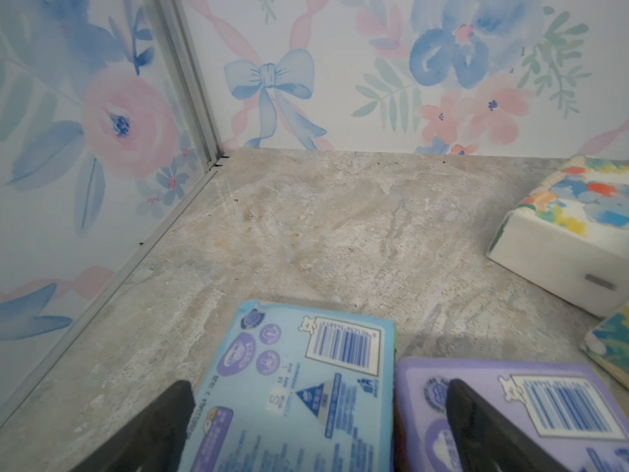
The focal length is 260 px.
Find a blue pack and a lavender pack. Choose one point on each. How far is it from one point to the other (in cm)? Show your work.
Blue pack: pixel (275, 408), depth ≈ 11.7 cm
Lavender pack: pixel (552, 392), depth ≈ 11.8 cm
Offset in the image plane ≈ 12.4 cm
Depth offset = 11.8 − 11.7 = 0.1 cm
Distance = √(offset in the image plane² + depth offset²) = √(12.4² + 0.1²) = 12.4 cm
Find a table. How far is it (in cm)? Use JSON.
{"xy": [355, 229], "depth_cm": 28.9}
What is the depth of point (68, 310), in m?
0.281
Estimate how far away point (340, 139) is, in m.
0.440
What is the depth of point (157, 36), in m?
0.372
